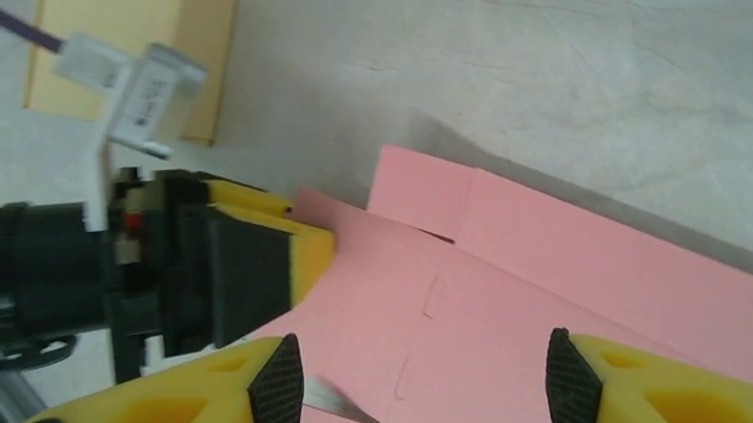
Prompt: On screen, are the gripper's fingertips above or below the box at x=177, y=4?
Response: below

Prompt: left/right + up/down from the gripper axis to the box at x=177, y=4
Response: left by 5.6 inches, up by 1.0 inches

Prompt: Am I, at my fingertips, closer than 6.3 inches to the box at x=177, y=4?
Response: no

